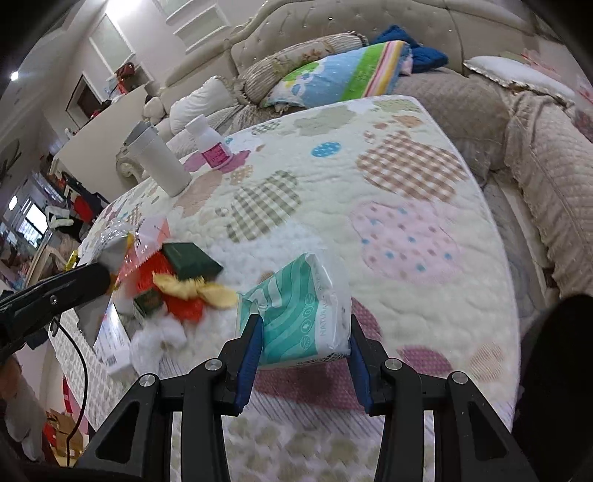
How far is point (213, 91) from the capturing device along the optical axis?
48.25 inches

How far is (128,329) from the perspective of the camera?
0.781 ft

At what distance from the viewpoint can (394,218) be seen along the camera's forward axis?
0.610 ft

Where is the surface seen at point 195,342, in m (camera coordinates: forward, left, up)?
(0.191, 0.096, -0.074)

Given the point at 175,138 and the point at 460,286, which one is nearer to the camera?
the point at 460,286

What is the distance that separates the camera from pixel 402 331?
13.6 centimetres

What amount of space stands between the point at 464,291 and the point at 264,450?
180mm

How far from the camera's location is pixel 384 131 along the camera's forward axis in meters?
0.266

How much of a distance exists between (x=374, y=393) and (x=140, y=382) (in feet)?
0.270

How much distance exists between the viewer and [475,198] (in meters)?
0.166

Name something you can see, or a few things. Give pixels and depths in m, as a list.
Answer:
- teal-and-white tissue pack (297, 312): 0.099 m

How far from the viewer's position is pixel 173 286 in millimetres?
190

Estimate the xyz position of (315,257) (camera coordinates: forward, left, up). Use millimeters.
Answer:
(103, -8, 3)

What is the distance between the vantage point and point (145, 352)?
0.175 metres

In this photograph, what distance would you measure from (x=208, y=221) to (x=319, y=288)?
0.241 m

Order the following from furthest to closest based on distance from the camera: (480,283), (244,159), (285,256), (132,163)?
(132,163), (244,159), (285,256), (480,283)

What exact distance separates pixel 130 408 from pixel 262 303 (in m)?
0.081

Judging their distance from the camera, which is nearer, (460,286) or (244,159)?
(460,286)
